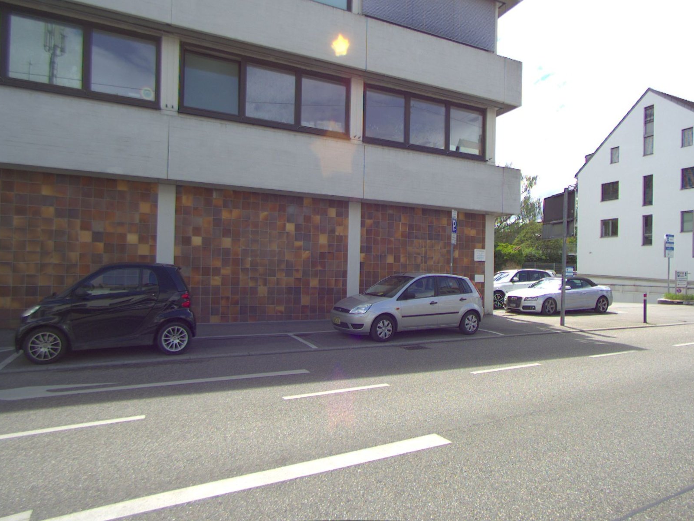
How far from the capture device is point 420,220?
13952 mm

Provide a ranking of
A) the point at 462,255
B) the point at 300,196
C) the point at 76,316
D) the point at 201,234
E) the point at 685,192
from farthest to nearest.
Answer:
the point at 685,192
the point at 462,255
the point at 300,196
the point at 201,234
the point at 76,316

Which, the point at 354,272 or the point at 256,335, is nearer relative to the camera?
the point at 256,335

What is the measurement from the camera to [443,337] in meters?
9.57

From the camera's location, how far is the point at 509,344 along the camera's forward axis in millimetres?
8582

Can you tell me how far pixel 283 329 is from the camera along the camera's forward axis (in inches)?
391

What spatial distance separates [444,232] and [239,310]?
23.3 ft

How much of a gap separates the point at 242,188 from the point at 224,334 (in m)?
4.34

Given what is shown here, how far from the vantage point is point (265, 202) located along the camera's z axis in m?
11.9

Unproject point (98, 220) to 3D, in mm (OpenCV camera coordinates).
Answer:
(-5955, -922, 10359)

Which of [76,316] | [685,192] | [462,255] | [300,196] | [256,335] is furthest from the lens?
[685,192]

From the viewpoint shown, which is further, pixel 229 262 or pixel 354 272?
pixel 354 272

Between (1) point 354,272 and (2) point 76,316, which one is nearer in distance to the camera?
(2) point 76,316

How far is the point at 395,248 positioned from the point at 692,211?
24.0 meters

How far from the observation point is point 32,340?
21.9 ft

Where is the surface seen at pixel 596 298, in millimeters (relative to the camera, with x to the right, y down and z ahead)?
(9743, 1428, 16522)

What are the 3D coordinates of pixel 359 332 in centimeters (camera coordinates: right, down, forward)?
(28, 158, 971)

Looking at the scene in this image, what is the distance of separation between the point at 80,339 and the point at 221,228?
511 cm

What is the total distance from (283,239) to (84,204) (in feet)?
16.0

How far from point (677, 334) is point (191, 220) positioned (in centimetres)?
1240

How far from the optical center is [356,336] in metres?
9.31

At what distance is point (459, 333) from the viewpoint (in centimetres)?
992

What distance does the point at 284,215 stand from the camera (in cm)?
1211
